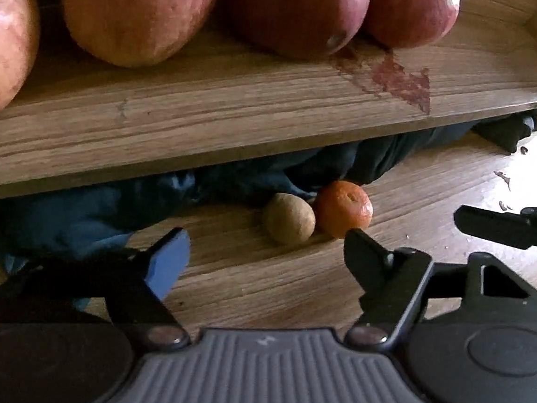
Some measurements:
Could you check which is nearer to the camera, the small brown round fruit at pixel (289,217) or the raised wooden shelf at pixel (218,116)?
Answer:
raised wooden shelf
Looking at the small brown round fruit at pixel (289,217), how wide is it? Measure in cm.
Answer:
2.7
